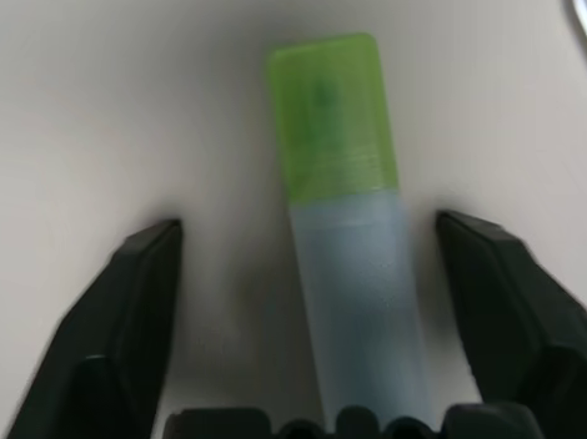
Comparing how far the point at x=1, y=212 and the point at x=89, y=331 are from the camera, the nearer is the point at x=89, y=331.
The depth of the point at x=93, y=137 exceeds that of the point at x=84, y=336 by 3.8 cm.
The point at x=120, y=117 sits 11.7 cm from the camera.
